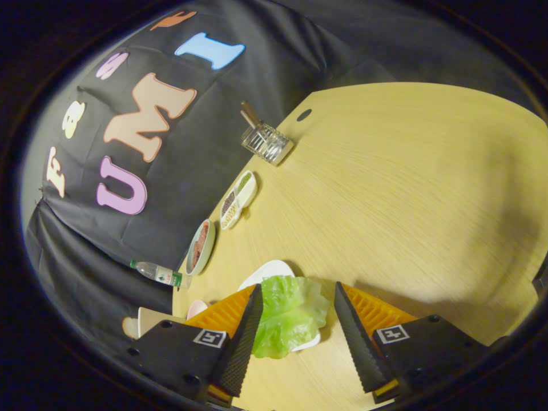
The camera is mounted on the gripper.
I'd like to know which is nearer the camera: the spot at <250, 194> or the spot at <396, 123>. Answer: the spot at <396, 123>
Which has the larger distance to the camera, the spot at <262, 145> or the spot at <369, 80>? Answer: the spot at <369, 80>
Which is farther out, the spot at <154, 266> or the spot at <404, 264>? Answer: the spot at <154, 266>
How far from the camera would you say the spot at <460, 235> is in inches? Roughly is fine. Answer: 3 in
